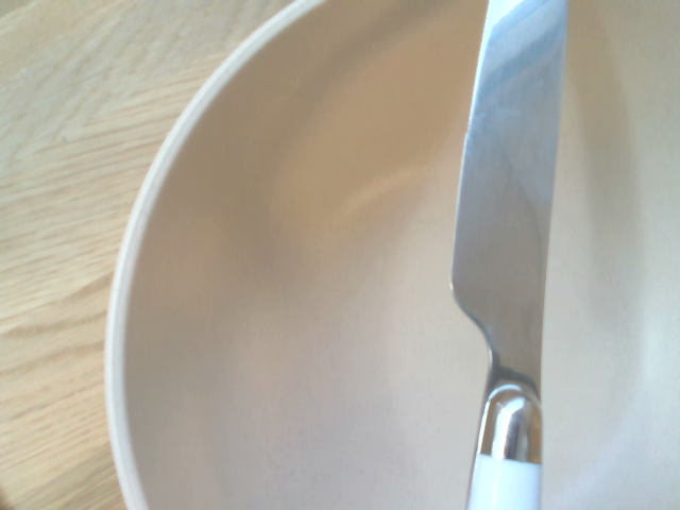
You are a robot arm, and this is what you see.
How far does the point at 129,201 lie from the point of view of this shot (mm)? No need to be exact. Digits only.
209
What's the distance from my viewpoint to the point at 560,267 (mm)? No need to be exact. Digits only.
194
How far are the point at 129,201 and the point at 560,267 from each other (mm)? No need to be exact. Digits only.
137
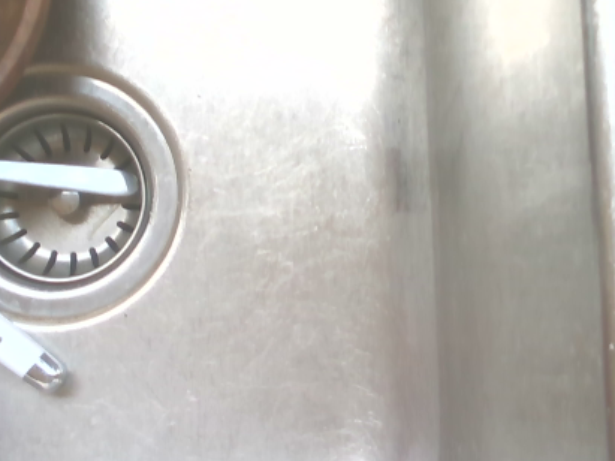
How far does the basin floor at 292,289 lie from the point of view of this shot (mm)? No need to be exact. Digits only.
415
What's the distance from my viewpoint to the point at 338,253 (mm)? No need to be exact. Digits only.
416
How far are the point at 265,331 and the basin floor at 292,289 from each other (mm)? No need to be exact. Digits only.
23
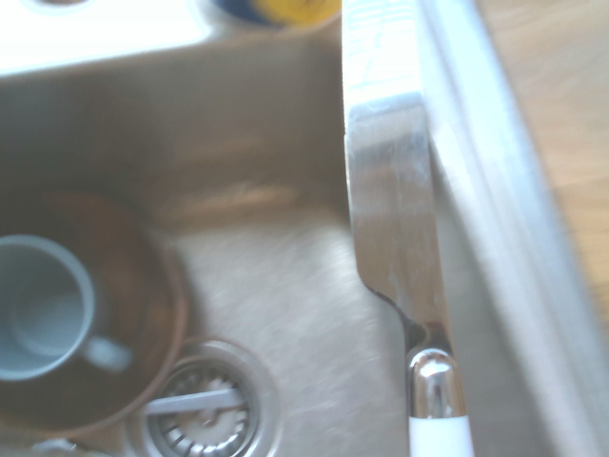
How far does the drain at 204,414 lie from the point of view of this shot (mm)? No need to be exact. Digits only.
465
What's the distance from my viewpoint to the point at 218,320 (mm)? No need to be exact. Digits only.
474
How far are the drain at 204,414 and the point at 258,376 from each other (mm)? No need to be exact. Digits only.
52
